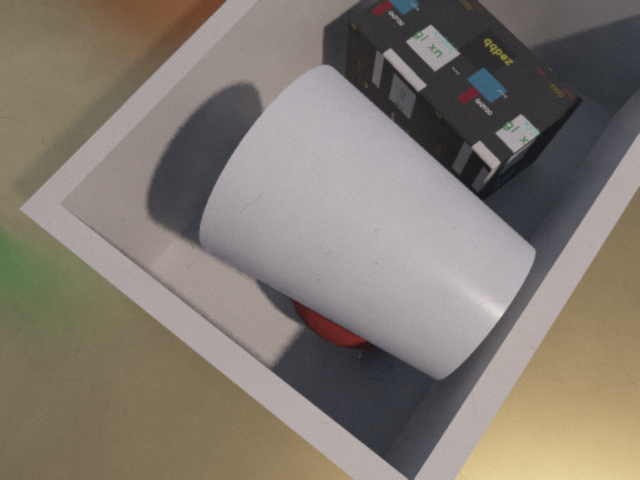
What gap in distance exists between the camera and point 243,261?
21.5 centimetres

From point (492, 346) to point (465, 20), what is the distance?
0.614ft

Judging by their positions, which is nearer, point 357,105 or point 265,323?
point 357,105

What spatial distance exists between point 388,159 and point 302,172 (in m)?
0.031

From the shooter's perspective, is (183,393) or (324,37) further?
(324,37)

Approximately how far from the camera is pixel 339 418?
12.65 inches

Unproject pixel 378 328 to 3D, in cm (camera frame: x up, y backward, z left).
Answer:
(-3.2, -20.5, -2.1)

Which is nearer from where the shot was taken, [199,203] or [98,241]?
[98,241]

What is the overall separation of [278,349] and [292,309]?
2.5cm

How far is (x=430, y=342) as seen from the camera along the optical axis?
0.652 feet

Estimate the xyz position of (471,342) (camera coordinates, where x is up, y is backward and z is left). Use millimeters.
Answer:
(-35, -194, -52)

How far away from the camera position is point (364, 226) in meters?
0.192

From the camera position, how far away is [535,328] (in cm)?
22.0

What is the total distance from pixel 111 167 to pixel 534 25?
28.0 cm

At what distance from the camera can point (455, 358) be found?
0.199 metres

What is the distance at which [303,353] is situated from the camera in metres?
0.333

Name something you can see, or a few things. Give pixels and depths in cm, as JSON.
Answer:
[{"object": "cup", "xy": [364, 226], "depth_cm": 19.2}]

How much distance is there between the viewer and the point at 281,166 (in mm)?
192
